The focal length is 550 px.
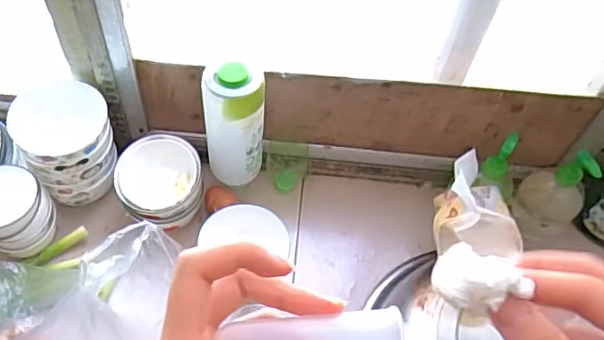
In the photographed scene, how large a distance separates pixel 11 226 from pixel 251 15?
1.424ft

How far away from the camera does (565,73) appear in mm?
847

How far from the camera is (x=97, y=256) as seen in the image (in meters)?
0.464

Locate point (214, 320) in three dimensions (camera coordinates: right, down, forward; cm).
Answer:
(-4.4, 7.4, 26.2)

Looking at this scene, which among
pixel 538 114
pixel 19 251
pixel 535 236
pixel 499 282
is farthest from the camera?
pixel 535 236

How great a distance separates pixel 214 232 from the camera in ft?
2.450

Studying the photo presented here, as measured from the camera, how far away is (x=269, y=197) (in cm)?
88.6

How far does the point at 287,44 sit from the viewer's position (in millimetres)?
777

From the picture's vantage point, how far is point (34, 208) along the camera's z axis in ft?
2.344

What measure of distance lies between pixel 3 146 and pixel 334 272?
0.538m

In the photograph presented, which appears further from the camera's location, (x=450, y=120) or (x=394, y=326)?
(x=450, y=120)

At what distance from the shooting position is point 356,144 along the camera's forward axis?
868 millimetres

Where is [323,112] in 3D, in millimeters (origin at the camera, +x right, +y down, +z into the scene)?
(25, -79, 819)

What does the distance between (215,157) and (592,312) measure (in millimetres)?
600

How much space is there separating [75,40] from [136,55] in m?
0.082

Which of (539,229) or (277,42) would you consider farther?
(539,229)

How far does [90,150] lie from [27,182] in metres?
0.105

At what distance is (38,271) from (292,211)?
39.1 centimetres

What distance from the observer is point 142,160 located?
75.3 centimetres

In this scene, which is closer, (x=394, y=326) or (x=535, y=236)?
(x=394, y=326)

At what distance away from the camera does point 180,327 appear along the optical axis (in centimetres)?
22.9

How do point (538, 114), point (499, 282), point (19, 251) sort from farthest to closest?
point (538, 114) → point (19, 251) → point (499, 282)

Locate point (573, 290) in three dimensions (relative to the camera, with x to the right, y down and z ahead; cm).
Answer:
(11.6, 5.4, 25.7)
